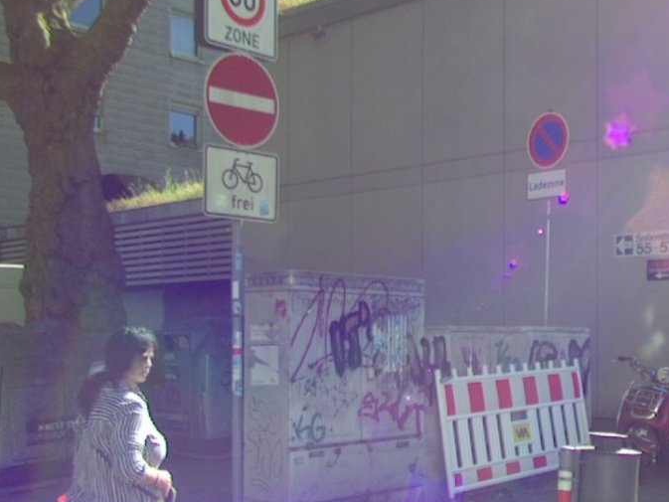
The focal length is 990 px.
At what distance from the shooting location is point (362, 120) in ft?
57.3

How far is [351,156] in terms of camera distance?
17583 mm

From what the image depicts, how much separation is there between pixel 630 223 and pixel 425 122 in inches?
166

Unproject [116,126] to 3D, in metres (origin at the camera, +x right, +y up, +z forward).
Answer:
(-6.16, 3.43, 29.82)

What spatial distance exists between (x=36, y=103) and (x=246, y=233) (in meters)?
5.37

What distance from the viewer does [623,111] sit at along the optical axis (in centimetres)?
1369

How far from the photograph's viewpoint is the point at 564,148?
10.6 meters

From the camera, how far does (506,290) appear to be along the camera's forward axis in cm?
1490

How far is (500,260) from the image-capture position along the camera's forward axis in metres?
15.0

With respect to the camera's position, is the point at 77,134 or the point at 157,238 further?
the point at 157,238

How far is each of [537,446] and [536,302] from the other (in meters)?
6.18

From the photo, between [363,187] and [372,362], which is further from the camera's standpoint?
[363,187]

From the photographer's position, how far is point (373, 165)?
17.2 metres

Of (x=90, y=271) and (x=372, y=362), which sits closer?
(x=372, y=362)

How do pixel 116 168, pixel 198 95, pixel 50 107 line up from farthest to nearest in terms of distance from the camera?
pixel 116 168
pixel 50 107
pixel 198 95

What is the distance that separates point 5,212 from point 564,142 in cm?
2006

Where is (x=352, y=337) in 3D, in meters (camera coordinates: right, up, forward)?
(0.14, -0.61, 7.09)

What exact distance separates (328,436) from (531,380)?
2.51m

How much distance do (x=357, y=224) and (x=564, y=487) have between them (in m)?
9.20

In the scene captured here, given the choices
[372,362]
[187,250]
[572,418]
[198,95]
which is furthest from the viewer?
[187,250]

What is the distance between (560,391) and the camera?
8931 millimetres

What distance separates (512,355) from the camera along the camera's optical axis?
8579 mm

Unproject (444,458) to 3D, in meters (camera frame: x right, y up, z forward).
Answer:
(0.90, -1.62, 7.83)
